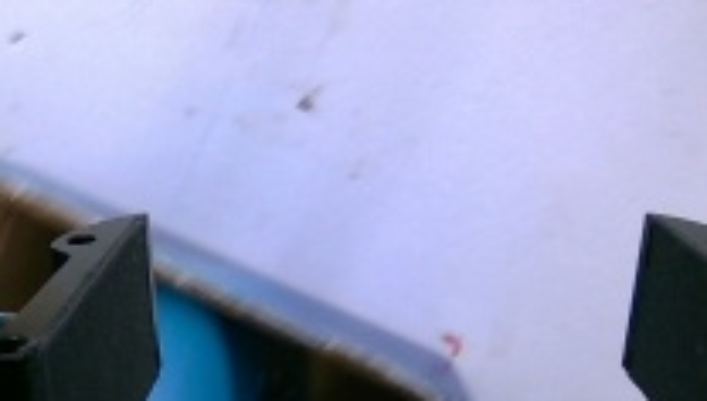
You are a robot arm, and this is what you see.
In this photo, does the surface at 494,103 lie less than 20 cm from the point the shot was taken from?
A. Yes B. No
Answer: B
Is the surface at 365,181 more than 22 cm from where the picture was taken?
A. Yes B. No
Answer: A
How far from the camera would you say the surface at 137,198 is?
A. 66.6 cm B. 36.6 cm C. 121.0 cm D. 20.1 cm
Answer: B
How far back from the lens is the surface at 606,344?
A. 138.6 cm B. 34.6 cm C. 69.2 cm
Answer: B
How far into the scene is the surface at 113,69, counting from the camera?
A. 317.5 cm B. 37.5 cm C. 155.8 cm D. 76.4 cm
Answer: B
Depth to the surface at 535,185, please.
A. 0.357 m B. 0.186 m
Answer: A
